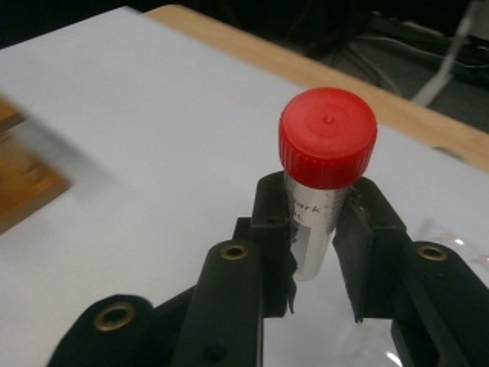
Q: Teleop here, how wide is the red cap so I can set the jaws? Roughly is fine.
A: ~19 mm
